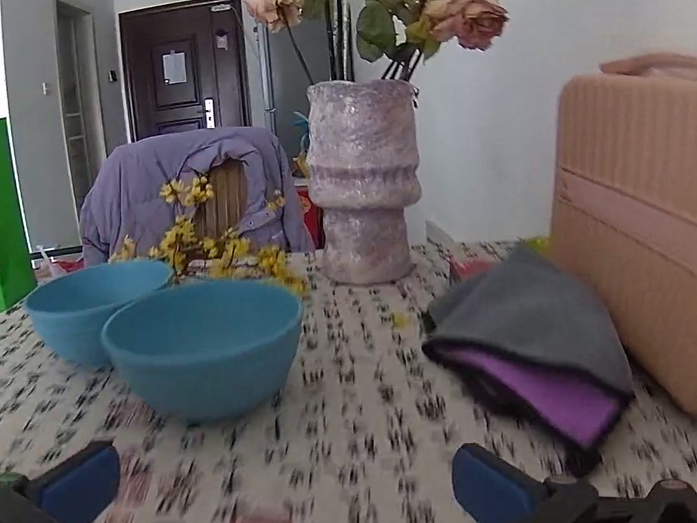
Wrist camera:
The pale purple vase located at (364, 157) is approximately 12.9 cm in width.
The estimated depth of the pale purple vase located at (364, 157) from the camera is 55.4 cm.
